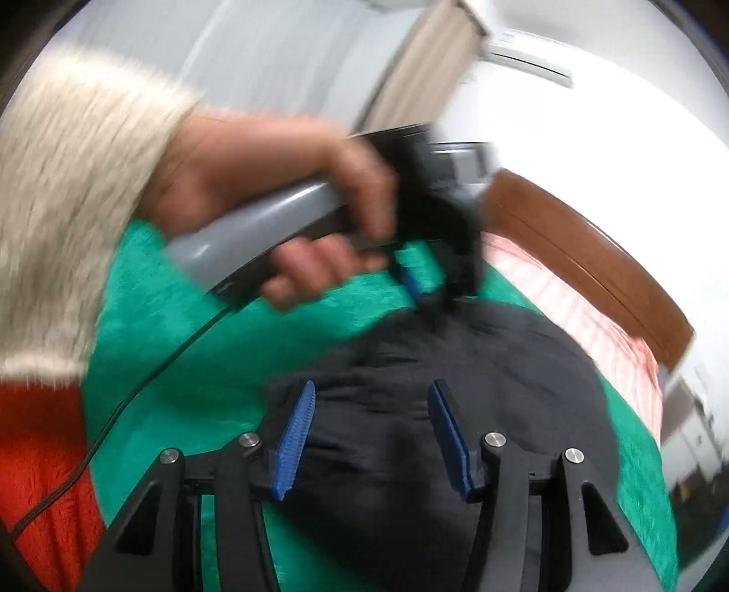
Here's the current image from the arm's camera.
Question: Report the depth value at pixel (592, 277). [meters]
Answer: 1.325 m

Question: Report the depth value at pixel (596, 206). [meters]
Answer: 1.301 m

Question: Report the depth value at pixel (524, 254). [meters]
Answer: 1.505 m

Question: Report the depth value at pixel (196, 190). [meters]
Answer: 0.088 m

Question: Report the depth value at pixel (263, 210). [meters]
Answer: 0.103 m

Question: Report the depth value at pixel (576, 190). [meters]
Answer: 1.381 m

